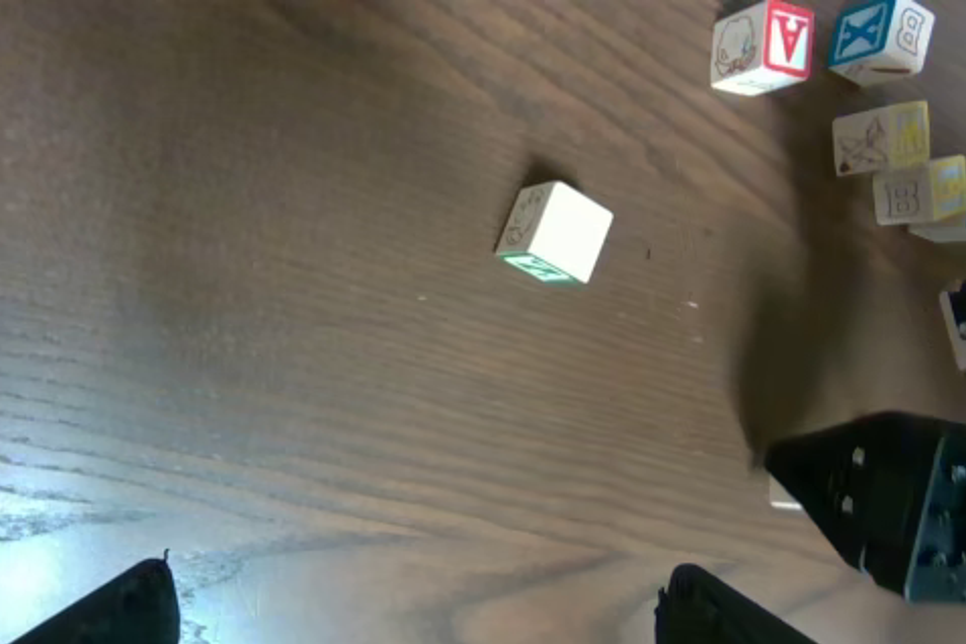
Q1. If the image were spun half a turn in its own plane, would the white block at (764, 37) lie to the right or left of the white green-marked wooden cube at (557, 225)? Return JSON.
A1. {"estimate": "left"}

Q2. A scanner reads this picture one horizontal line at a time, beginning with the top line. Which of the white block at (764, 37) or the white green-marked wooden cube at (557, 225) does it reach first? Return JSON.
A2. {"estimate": "the white block"}

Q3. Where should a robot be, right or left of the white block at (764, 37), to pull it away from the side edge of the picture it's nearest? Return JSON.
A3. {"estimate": "left"}

